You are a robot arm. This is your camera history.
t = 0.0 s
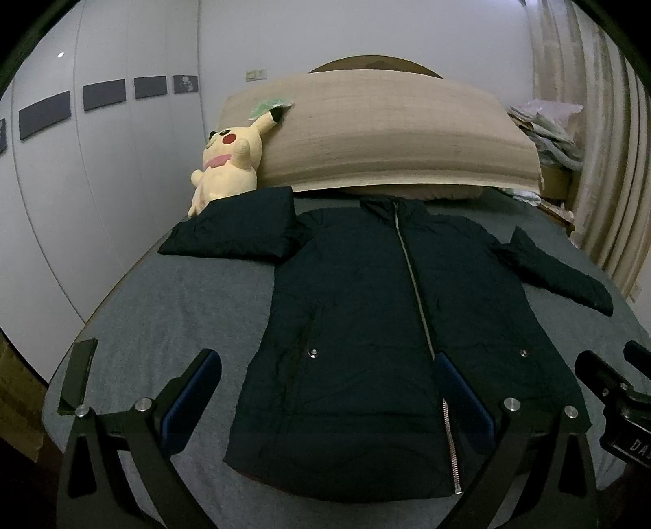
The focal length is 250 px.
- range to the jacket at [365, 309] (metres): 0.360
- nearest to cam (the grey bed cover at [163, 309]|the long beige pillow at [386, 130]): grey bed cover
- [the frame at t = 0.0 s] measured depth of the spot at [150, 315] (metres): 0.357
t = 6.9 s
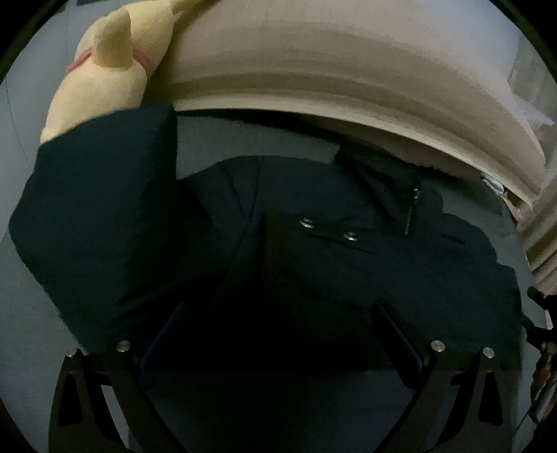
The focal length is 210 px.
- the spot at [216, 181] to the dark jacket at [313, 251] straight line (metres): 0.102
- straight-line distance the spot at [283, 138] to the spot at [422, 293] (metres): 0.261
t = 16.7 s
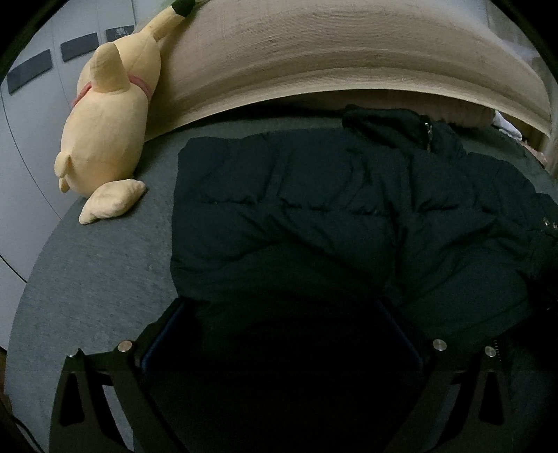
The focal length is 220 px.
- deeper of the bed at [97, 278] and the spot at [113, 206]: spot at [113, 206]
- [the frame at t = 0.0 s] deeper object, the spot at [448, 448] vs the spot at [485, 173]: spot at [485, 173]
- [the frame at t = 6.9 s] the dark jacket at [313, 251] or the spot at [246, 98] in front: dark jacket at [313, 251]
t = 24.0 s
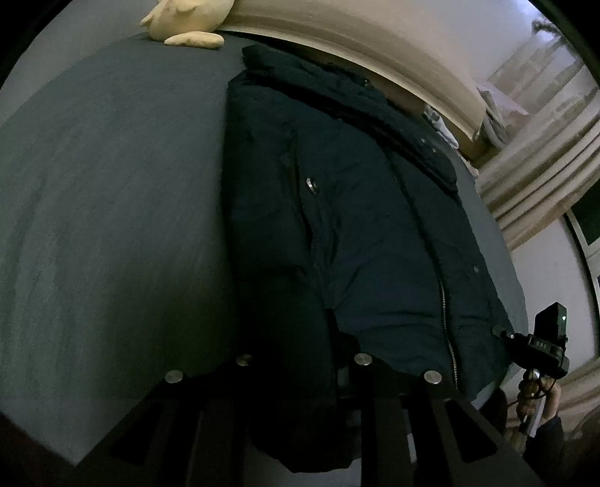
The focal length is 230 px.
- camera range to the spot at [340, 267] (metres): 0.166
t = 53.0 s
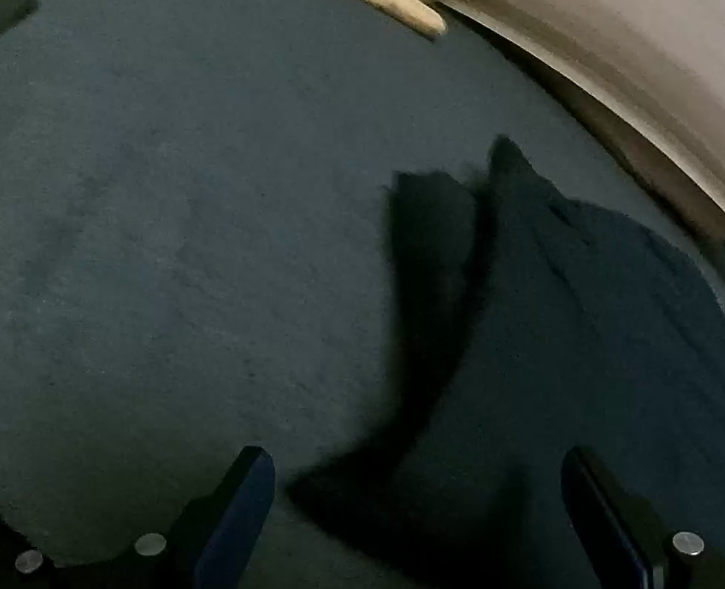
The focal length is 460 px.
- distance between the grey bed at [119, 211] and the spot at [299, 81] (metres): 0.178
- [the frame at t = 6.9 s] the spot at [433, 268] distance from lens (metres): 0.180
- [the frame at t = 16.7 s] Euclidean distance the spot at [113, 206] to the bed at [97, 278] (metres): 0.083
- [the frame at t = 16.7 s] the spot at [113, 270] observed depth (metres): 0.166
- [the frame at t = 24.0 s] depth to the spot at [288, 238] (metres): 0.131
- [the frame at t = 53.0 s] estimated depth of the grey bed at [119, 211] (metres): 0.175
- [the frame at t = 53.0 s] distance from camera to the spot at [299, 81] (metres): 0.296
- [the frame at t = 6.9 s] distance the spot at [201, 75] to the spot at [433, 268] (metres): 0.383
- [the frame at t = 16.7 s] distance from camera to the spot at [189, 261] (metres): 0.136
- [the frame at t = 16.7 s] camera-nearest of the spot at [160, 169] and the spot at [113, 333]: spot at [113, 333]
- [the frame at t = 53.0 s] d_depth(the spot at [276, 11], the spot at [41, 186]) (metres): 0.185
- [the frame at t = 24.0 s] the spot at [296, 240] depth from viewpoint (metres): 0.133
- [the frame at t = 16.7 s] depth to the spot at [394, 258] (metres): 0.122
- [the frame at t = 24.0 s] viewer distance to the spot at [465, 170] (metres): 0.807
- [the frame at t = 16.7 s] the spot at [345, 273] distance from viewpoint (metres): 0.120
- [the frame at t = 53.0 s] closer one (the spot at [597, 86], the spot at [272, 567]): spot at [272, 567]
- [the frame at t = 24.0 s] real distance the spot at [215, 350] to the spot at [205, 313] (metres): 0.022
